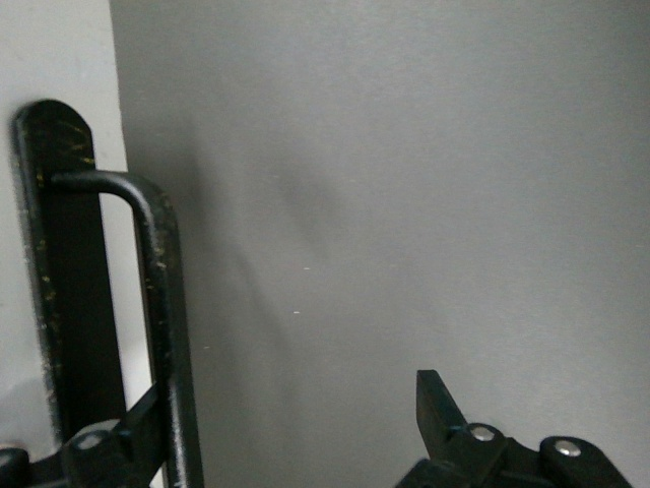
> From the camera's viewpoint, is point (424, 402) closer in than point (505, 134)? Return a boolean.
true
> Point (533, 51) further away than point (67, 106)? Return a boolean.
true
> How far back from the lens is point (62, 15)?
roughly 13.4 centimetres
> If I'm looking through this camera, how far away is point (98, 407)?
roughly 14.2 centimetres
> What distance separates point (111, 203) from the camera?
roughly 15.1 centimetres
